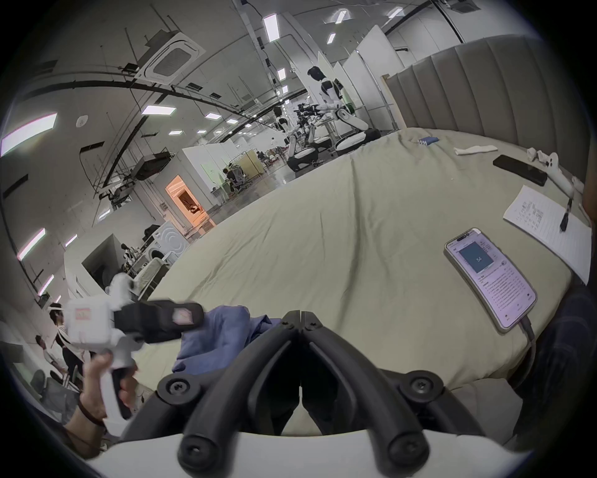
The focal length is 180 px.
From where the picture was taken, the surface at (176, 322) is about 17.2 cm away.
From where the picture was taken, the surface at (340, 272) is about 28.4 cm away.
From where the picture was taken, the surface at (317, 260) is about 33.9 cm away.
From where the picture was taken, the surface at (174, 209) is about 687.1 cm away.
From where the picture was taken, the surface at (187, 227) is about 728.0 cm away.
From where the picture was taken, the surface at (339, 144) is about 233.0 cm away.
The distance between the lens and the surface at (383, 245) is 28.0 cm.
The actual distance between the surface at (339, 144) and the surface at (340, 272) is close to 256.0 cm.
